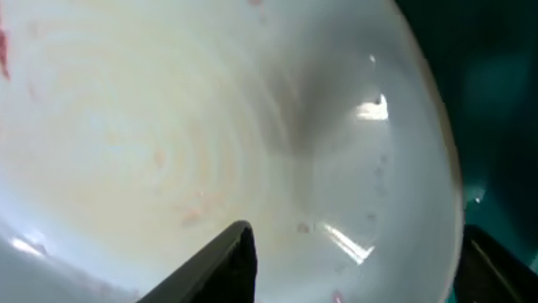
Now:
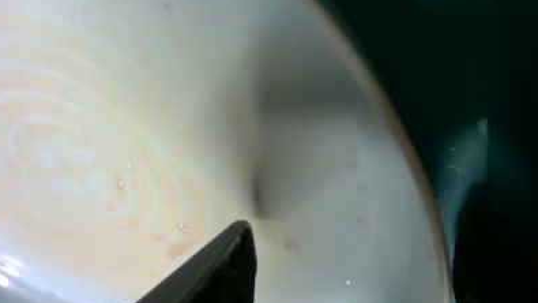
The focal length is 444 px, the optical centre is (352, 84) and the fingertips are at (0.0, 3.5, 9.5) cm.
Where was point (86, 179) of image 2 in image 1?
[125, 147]
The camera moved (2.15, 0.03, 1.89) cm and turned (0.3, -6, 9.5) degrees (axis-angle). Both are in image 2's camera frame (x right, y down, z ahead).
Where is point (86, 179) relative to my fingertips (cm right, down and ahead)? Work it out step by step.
Same point in image 1: (125, 147)
Lens distortion: small
Corrected for the turn = (125, 147) rotated by (-0.3, 6, -9.5) degrees = (193, 178)
Shift in x = 193 - 86 = 107 px
Pixels from centre = 193 - 352 = -159 px
Depth = (focal length · move right - pixels from centre · move ahead) / shift = (444 · 2.15 - (-159) · 1.89) / 107 = (954.6 - (-300.51)) / 107 = 1255.11 / 107 = 11.7 cm
Right of the camera = (x - centre x) · depth / focal length = (86 - 352) · 11.7 / 444 = -7.0 cm
Down from the camera = (y - centre y) · depth / focal length = (179 - 84) · 11.7 / 444 = 2.5 cm
Offset = (right, down, depth) - fingertips = (-7.0, 2.5, 11.7) - (0.0, 3.5, 9.5) = (-7.0, -1.0, 2.2) cm
Would closing now pinch that exact spot? no
